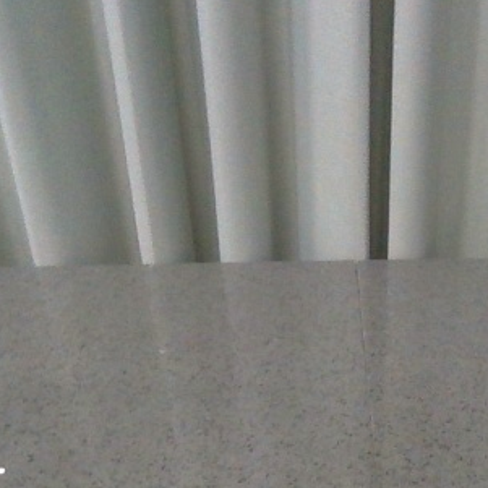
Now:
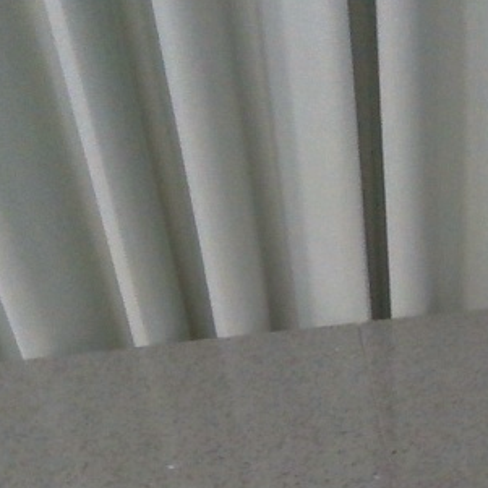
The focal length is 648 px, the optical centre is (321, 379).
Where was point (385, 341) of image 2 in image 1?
[378, 275]
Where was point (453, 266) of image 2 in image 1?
[449, 214]
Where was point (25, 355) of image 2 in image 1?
[37, 263]
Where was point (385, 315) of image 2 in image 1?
[381, 256]
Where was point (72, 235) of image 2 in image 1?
[91, 151]
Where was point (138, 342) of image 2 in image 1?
[146, 261]
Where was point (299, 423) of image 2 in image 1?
[286, 329]
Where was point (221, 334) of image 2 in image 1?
[224, 260]
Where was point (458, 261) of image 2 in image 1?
[454, 209]
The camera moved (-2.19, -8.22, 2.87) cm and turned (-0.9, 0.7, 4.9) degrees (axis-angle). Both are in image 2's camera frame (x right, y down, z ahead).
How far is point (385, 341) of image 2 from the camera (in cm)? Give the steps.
Match in image 1: (378, 275)
Lens distortion: small
Without the rotation = (378, 275) rotated by (0.9, -0.7, -4.9) degrees = (361, 260)
Shift in y = 260 - 341 = -81 px
Pixels from centre = 260 - 379 = -119 px
Depth = (focal length * move down - pixels from centre * move ahead) / shift = (648 * (-8.22) - (-119) * 2.87) / (-81) = (-5326.56 - (-341.53)) / (-81) = -4985.03 / (-81) = 61.5 cm
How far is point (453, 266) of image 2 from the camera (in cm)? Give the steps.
Match in image 1: (449, 214)
Lens distortion: small
Without the rotation = (449, 214) rotated by (0.9, -0.7, -4.9) degrees = (426, 193)
Shift in y = 193 - 266 = -73 px
Pixels from centre = 193 - 379 = -186 px
Depth = (focal length * move down - pixels from centre * move ahead) / shift = (648 * (-8.22) - (-186) * 2.87) / (-73) = (-5326.56 - (-533.82)) / (-73) = -4792.74 / (-73) = 65.7 cm
